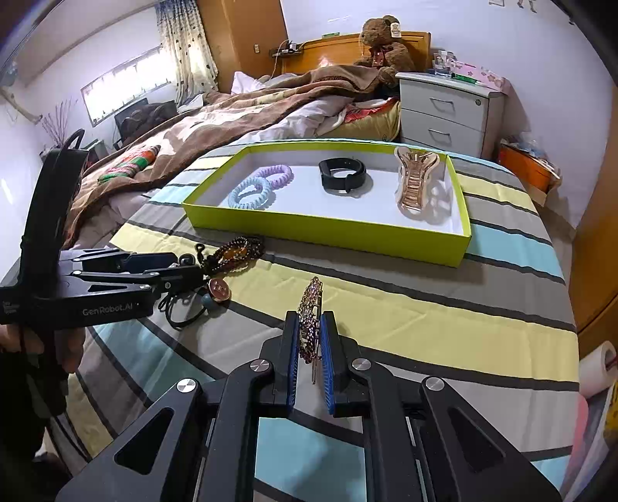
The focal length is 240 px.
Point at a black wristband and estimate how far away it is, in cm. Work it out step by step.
Pixel: (355, 180)
Endpoints: (320, 170), (365, 178)
Size in pixels = √((365 − 320)² + (178 − 170)²) = 46 px
Physical size ≈ 4.9 cm
Depth = focal length × physical size / size in pixels = 240 × 4.9 / 46 = 25.6 cm
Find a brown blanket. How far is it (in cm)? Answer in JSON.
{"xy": [194, 133], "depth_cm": 73.1}
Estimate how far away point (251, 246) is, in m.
0.205
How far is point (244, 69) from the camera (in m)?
1.533
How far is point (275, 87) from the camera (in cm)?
113.4
